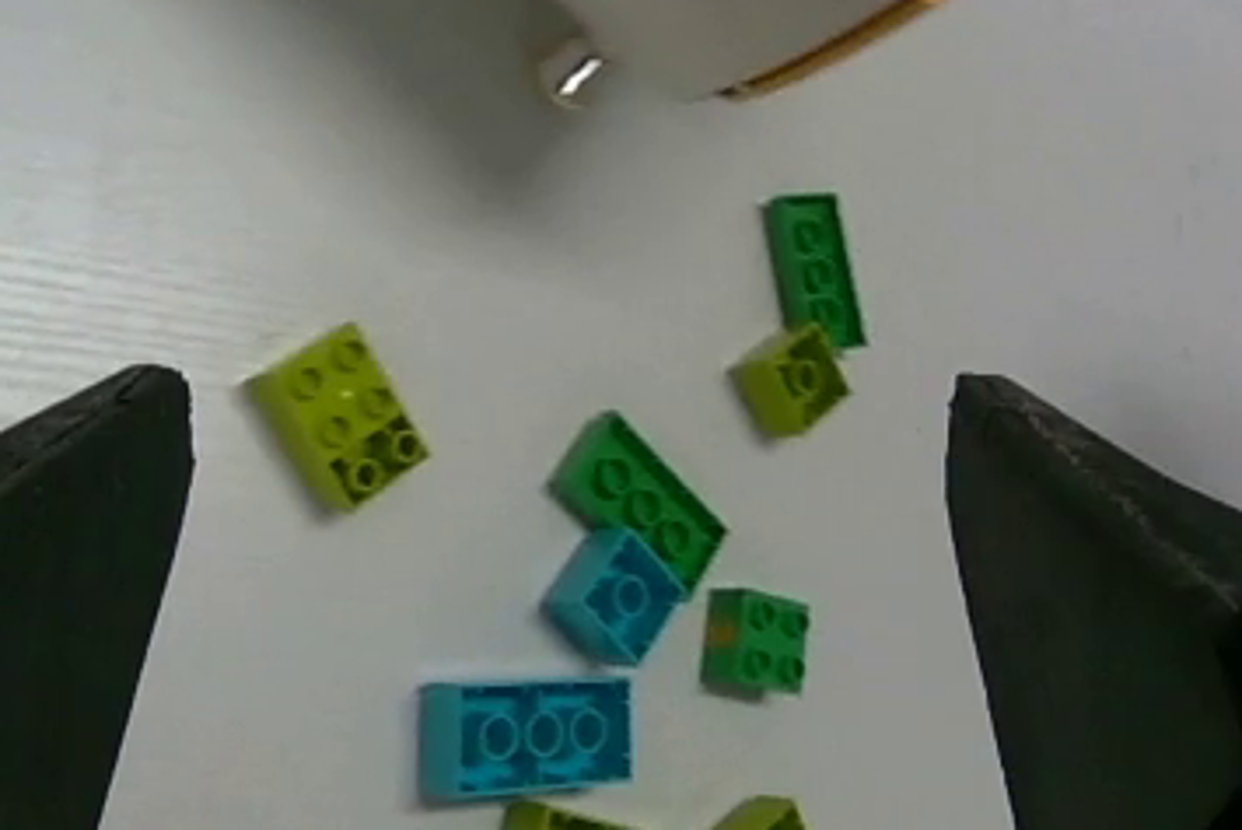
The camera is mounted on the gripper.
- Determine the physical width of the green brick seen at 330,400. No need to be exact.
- 4 cm, roughly.
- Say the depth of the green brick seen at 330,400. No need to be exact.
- About 40 cm from the camera.
